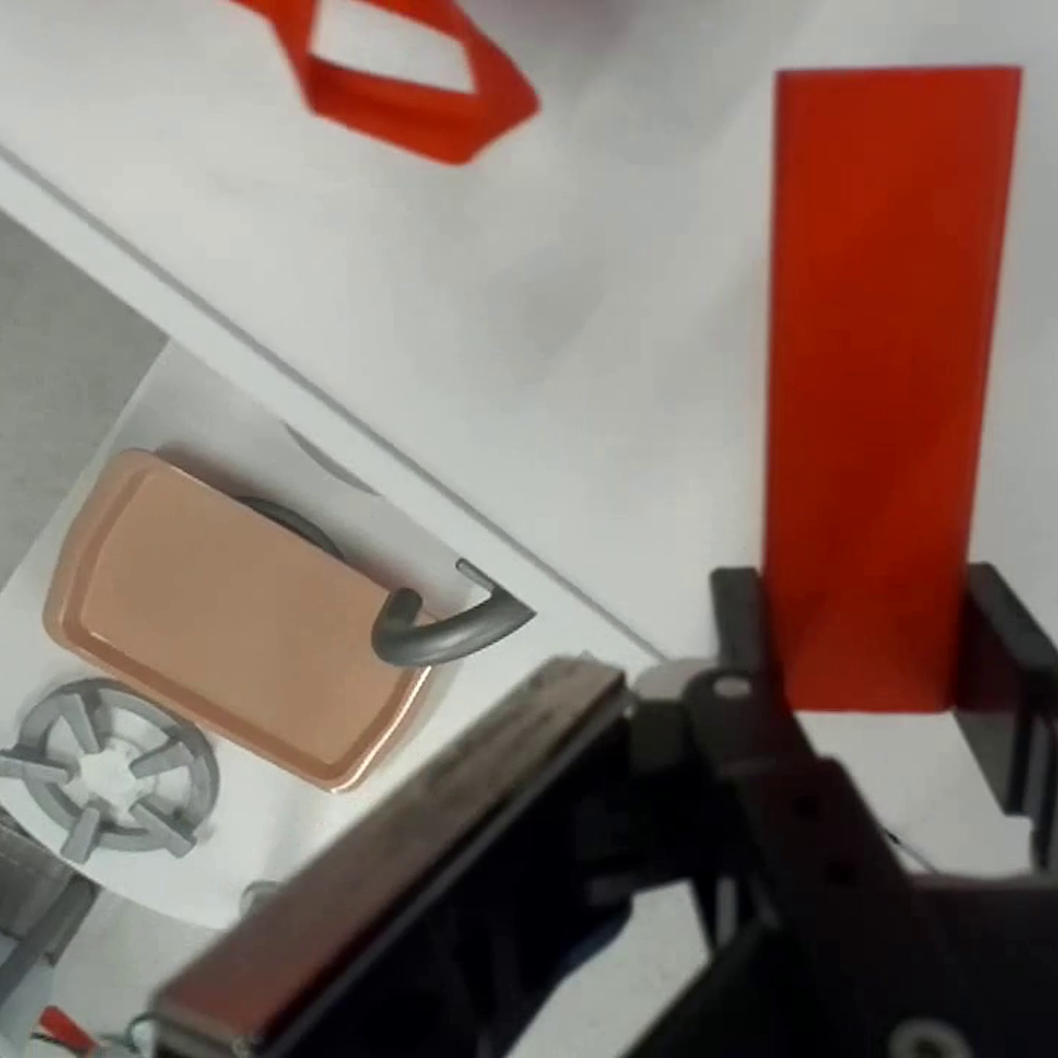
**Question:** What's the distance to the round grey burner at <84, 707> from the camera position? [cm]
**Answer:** 69.2 cm.

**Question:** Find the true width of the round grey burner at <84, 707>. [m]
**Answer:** 0.130 m.

